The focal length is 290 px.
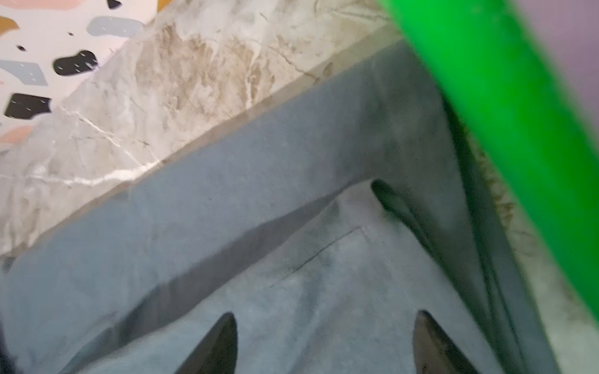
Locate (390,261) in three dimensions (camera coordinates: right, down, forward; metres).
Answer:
(0.038, 0.028, 0.122)

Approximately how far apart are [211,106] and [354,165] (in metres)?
0.109

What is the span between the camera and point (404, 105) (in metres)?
0.122

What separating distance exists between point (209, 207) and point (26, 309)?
248 millimetres

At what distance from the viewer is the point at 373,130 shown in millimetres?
130

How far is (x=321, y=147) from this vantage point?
5.66 inches

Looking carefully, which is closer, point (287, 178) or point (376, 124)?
point (376, 124)

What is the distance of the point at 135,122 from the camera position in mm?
240

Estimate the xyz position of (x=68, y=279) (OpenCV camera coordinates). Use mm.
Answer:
(-192, 70, 274)

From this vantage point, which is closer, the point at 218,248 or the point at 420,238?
the point at 420,238

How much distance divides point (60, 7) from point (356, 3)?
0.247 meters

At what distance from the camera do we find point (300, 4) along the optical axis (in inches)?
6.22

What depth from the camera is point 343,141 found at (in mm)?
138

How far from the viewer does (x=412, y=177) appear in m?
0.122

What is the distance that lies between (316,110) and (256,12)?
80 mm

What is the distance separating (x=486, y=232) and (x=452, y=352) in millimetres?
53

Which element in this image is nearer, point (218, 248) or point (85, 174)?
point (218, 248)

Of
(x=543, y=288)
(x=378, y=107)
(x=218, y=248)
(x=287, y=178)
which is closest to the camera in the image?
(x=543, y=288)

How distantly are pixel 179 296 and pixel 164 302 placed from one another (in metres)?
0.015

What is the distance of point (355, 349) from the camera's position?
5.12 inches

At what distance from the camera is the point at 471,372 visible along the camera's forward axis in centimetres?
6.9

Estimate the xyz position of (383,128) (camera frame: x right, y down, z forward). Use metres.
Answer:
(0.038, -0.025, 0.128)

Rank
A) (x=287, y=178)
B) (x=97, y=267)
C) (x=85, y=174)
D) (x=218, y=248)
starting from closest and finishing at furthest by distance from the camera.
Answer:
1. (x=287, y=178)
2. (x=218, y=248)
3. (x=97, y=267)
4. (x=85, y=174)
